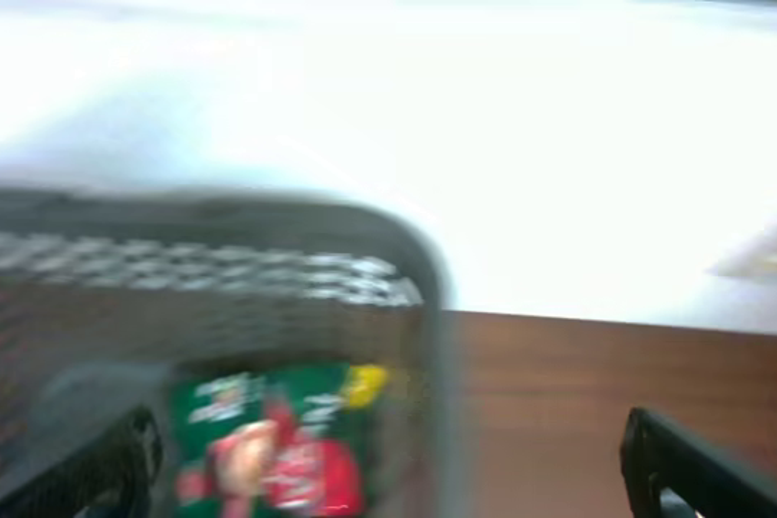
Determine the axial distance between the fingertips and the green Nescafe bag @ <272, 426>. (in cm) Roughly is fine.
The green Nescafe bag @ <272, 426> is 26 centimeters ahead.
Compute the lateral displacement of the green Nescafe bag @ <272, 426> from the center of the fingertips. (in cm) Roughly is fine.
Around 11 centimeters to the left.
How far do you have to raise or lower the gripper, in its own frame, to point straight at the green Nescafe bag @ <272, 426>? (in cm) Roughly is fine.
The up/down offset of the green Nescafe bag @ <272, 426> from the tool axis, in the end effector's frame, is 25 centimeters down.
